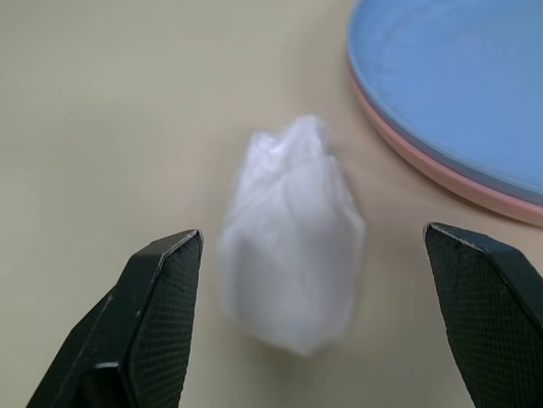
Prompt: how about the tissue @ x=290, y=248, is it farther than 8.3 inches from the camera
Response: no

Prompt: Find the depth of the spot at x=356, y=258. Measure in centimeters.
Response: Its depth is about 13.7 centimeters.

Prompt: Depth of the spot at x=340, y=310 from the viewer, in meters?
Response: Close to 0.128 meters.

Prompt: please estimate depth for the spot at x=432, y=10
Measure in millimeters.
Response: Somewhere near 219 millimeters.

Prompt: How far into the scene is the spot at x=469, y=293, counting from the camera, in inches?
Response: Approximately 3.1 inches.

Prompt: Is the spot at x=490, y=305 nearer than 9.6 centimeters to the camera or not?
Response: yes

